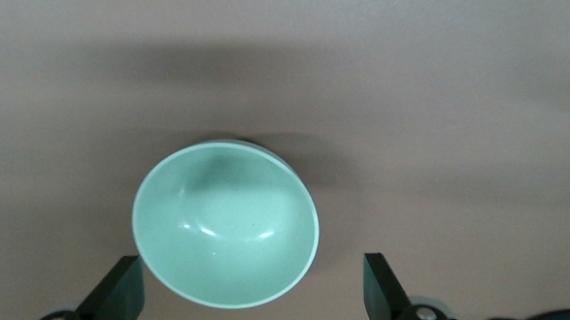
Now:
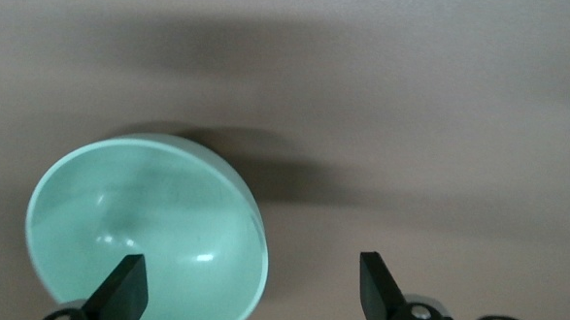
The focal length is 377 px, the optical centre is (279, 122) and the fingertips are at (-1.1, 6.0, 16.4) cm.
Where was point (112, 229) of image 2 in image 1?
[193, 218]
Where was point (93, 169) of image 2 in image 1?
[177, 172]
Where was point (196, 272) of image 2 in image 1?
[262, 246]
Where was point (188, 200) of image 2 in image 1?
[252, 189]
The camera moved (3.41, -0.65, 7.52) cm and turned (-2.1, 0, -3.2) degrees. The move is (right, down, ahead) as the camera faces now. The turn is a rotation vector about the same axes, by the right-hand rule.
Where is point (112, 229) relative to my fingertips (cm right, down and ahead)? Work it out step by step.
Same point in image 1: (193, 218)
Lens distortion: small
Without the rotation = (193, 218) rotated by (2.1, 0, 3.2) degrees = (189, 199)
Disparity in x = 189 - 112 = 77 px
Pixels from centre = 189 - 279 = -90 px
Depth = (focal length · move right - pixels from centre · move ahead) / disparity = (377 · 3.41 - (-90) · 7.52) / 77 = (1285.57 - (-676.8)) / 77 = 1962.37 / 77 = 25.5 cm
Right of the camera = (x - centre x) · depth / focal length = (112 - 279) · 25.5 / 377 = -11.3 cm
Down from the camera = (y - centre y) · depth / focal length = (229 - 122) · 25.5 / 377 = 7.2 cm
Offset = (right, down, depth) - fingertips = (-11.3, 7.2, 25.5) - (-1.1, 6.0, 16.4) = (-10.2, 1.2, 9.1) cm
Between the fingers? no
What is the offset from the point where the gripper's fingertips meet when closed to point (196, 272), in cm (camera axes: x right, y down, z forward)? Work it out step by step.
Same point in image 1: (262, 246)
Lens distortion: small
Without the rotation = (262, 246) rotated by (2.1, 0, 3.2) degrees = (256, 230)
Disparity in x = 256 - 196 = 60 px
Pixels from centre = 256 - 279 = -23 px
Depth = (focal length · move right - pixels from centre · move ahead) / disparity = (377 · 3.41 - (-23) · 7.52) / 60 = (1285.57 - (-172.96)) / 60 = 1458.53 / 60 = 24.3 cm
Right of the camera = (x - centre x) · depth / focal length = (196 - 279) · 24.3 / 377 = -5.3 cm
Down from the camera = (y - centre y) · depth / focal length = (272 - 122) · 24.3 / 377 = 9.7 cm
Offset = (right, down, depth) - fingertips = (-5.3, 9.7, 24.3) - (-1.1, 6.0, 16.4) = (-4.2, 3.7, 7.9) cm
Between the fingers? no
